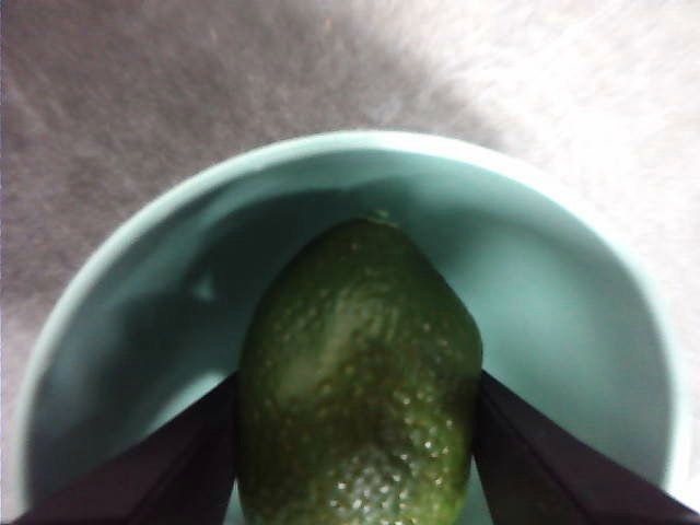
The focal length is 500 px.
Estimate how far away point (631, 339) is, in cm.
14.5
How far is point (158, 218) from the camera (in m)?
0.090
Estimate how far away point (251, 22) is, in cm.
12.4
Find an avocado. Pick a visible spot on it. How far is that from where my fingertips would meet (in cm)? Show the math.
Where the fingertips would meet: at (362, 382), depth ~ 12.3 cm
Avocado: at (361, 360), depth ~ 8.7 cm
Forward = object depth - fingertip depth = 8.7 - 12.3 = -3.6 cm
Right of the fingertips ~ 0.0 cm
Down from the fingertips ~ -1.2 cm
Distance = sqrt(forward**2 + right**2 + down**2) = sqrt((-3.6)**2 + 0.0**2 + (-1.2)**2) = 3.8 cm
